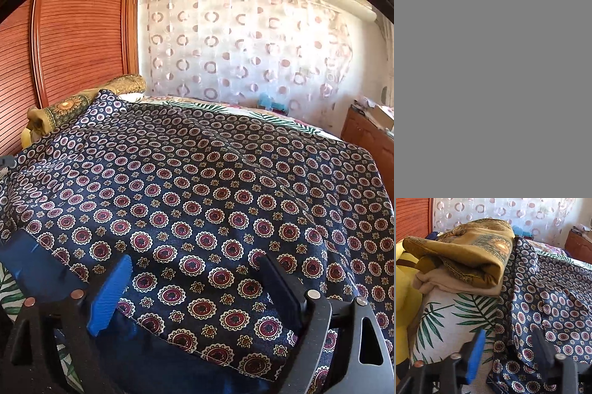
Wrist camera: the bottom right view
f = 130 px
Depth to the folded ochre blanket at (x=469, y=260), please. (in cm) 16.1 centimeters.
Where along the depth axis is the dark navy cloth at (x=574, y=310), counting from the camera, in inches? 7.4 inches.
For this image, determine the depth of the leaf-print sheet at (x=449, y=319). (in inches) 6.2 inches.
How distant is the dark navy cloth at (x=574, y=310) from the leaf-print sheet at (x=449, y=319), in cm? 19.5 centimeters.
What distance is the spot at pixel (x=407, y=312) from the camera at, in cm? 31.3 centimeters.
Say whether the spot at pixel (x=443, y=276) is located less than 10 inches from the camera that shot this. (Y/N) Y.
